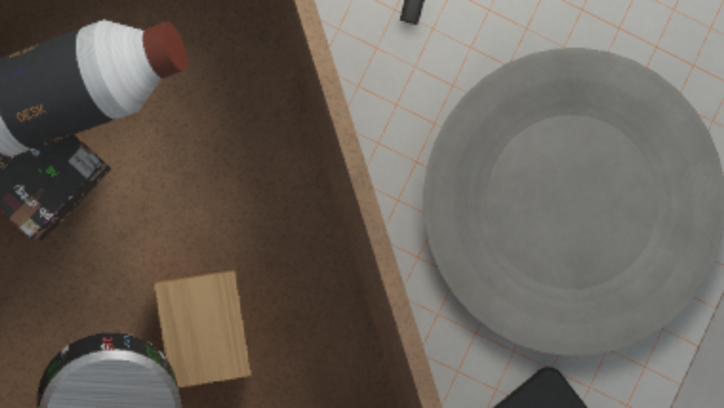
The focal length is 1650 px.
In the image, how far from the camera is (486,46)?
3.667ft

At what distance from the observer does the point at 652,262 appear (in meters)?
1.116

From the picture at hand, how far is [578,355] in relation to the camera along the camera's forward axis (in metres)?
1.101

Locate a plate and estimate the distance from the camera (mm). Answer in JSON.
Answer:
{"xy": [574, 201], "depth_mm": 1116}

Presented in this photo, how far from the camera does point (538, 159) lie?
1114mm

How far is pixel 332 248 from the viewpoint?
1.102 m

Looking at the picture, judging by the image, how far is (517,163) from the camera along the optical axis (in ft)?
3.652

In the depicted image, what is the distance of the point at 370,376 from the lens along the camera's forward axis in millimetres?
1102
